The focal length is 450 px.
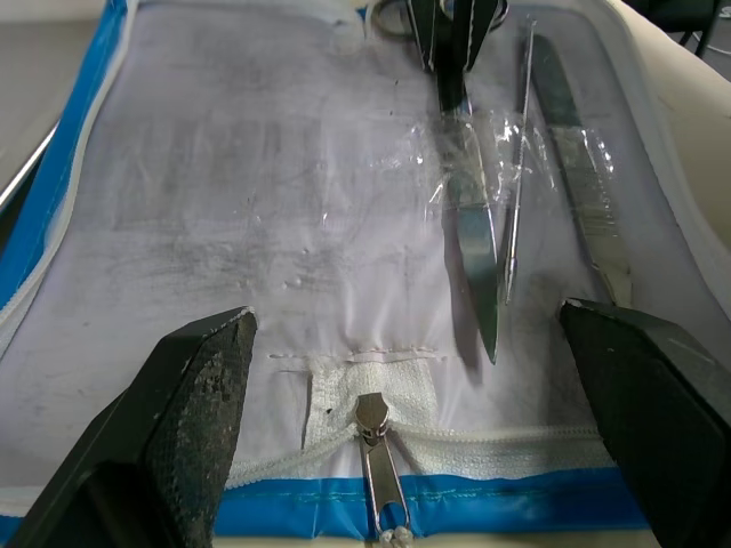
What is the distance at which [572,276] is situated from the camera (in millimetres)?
107

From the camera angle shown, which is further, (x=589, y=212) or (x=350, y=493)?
(x=589, y=212)

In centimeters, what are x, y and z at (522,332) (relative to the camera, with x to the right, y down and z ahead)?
(3.5, 1.3, 10.1)

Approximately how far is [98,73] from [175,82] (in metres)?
0.025

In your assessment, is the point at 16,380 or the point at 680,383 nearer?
the point at 680,383

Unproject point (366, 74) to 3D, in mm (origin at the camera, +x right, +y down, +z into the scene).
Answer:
(0, -67, 151)

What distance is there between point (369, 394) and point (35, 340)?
0.076m

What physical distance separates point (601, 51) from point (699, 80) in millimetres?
33

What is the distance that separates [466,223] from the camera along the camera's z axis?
115mm

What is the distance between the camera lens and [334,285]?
0.108 metres

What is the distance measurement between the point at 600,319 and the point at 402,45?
0.389 feet

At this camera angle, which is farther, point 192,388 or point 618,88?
point 618,88

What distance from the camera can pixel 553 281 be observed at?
0.351 feet

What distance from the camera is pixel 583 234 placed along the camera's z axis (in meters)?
0.113

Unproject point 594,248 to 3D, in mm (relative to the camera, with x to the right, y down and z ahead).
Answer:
(56, -6, 111)

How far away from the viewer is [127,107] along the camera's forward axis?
0.462 feet

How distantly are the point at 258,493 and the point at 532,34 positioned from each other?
169 mm

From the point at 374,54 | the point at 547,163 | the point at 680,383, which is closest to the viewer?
the point at 680,383

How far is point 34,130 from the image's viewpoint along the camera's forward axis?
0.525 ft

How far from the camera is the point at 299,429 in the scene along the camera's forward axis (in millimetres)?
89

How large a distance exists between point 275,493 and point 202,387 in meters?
0.028

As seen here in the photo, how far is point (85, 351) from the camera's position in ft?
0.323

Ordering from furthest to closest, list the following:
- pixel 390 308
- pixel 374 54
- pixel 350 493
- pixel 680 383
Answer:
pixel 374 54 → pixel 390 308 → pixel 350 493 → pixel 680 383
